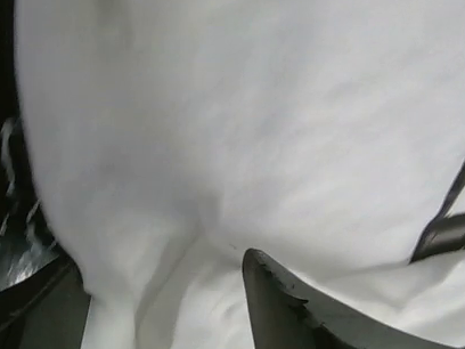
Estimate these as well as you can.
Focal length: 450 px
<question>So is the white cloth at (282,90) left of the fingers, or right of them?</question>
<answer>Going by the photo, right.</answer>
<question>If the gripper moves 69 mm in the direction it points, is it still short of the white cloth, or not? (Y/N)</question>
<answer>N.</answer>
